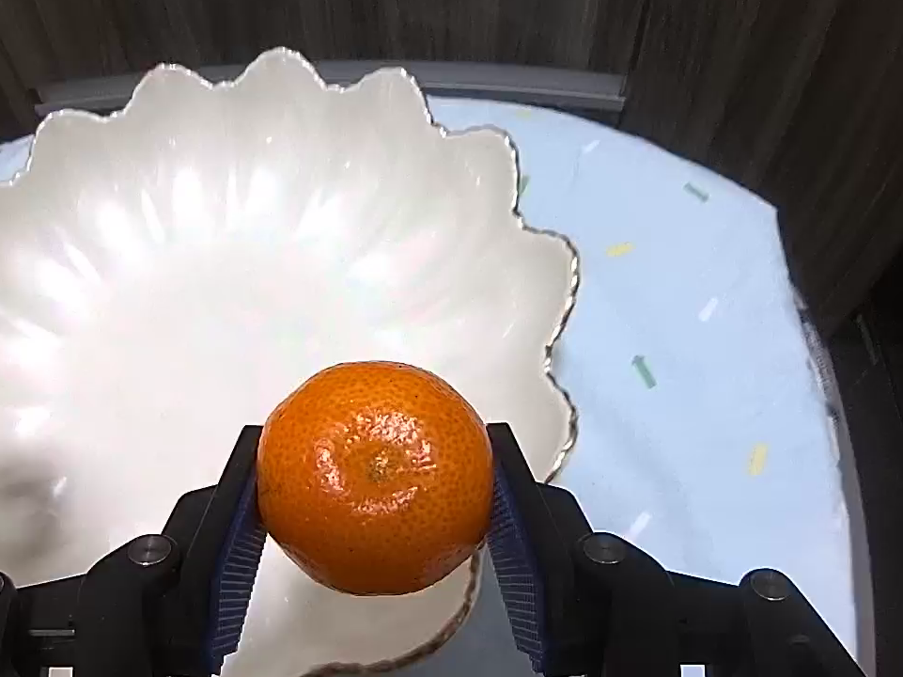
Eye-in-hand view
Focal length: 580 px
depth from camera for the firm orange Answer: It's about 9.3 centimeters away.
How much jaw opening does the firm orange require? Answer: Approximately 4.2 centimeters.
